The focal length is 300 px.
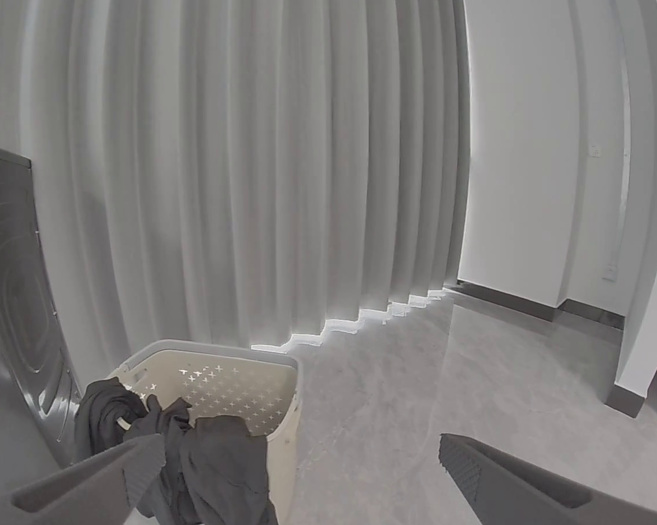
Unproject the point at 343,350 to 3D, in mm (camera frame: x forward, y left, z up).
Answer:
(1303, -69, -391)

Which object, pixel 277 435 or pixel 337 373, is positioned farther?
pixel 337 373

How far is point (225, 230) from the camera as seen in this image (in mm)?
1035

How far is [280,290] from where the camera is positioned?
122.5 cm

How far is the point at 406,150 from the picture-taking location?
1.524m

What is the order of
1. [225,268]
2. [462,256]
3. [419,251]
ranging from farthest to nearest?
[462,256], [419,251], [225,268]

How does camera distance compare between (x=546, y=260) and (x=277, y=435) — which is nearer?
(x=277, y=435)

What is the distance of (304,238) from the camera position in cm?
127.8

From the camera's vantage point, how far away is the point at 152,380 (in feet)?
1.946

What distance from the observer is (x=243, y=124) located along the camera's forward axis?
3.246 feet

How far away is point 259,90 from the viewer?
1.010 m

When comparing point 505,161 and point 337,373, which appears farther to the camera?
point 505,161

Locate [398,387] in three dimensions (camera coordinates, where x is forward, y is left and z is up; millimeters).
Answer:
(1044, -265, -455)

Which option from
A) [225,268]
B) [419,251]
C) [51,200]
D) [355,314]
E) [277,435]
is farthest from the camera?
[419,251]

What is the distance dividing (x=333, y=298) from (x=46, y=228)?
3.975 feet

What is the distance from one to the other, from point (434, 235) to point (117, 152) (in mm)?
1660

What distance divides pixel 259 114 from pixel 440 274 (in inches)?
60.04

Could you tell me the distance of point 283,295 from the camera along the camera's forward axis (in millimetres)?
1236

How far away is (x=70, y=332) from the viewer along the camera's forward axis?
727mm

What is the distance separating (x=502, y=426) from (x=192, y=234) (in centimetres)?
121.0

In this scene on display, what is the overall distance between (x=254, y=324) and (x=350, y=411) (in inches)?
20.67

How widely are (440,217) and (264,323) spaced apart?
4.190 feet

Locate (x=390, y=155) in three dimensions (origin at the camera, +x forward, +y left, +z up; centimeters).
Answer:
(144.4, -30.6, 52.7)
